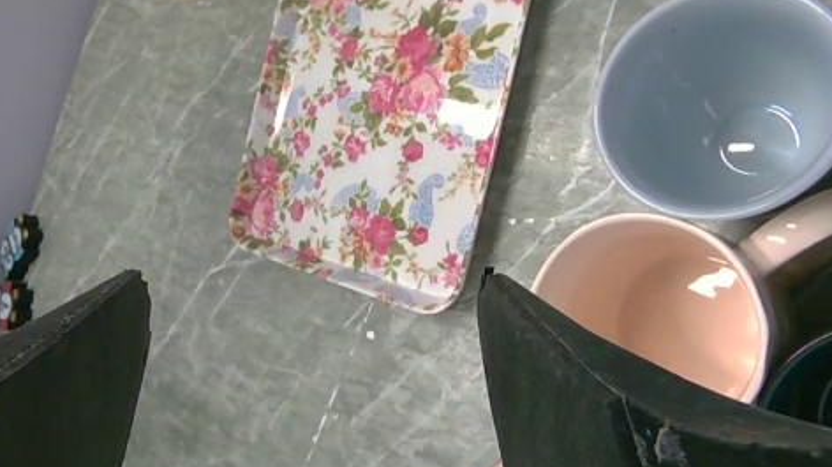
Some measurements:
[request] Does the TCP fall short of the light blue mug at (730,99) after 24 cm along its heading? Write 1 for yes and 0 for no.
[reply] 0
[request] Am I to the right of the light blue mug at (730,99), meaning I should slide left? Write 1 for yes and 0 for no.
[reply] 0
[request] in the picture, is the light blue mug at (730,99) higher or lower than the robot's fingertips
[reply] higher
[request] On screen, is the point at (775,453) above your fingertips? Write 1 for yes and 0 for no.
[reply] 0
